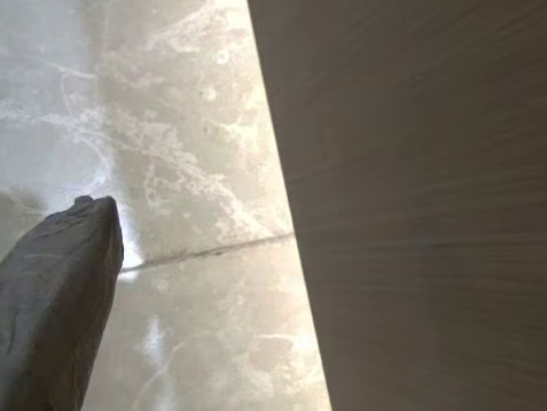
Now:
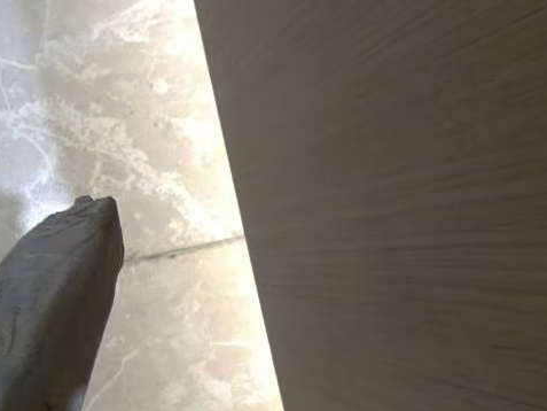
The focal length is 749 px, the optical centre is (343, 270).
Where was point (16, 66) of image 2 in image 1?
[77, 74]
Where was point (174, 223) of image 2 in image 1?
[221, 222]
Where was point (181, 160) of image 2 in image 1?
[228, 163]
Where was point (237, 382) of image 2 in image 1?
[278, 373]
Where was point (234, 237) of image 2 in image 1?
[277, 235]
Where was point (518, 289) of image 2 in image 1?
out of view
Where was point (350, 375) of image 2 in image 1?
[396, 358]
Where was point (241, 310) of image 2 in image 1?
[282, 305]
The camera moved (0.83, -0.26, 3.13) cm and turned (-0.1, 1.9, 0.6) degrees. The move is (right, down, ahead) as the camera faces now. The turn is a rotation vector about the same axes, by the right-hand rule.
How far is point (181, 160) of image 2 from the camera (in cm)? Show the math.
In image 1: (228, 163)
Lens distortion: small
Without the rotation = (228, 163) rotated by (0.1, -1.9, -0.6) degrees = (201, 162)
Shift in x = 201 - 181 = 20 px
Pixels from centre = 201 - 343 = -142 px
Depth = (focal length * move right - pixels from centre * move ahead) / shift = (749 * 0.83 - (-142) * 3.13) / 20 = (621.67 - (-444.46)) / 20 = 1066.13 / 20 = 53.3 cm
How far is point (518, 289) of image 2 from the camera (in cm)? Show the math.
In image 1: out of view, so can't triangulate
Estimated depth: about 14.5 cm
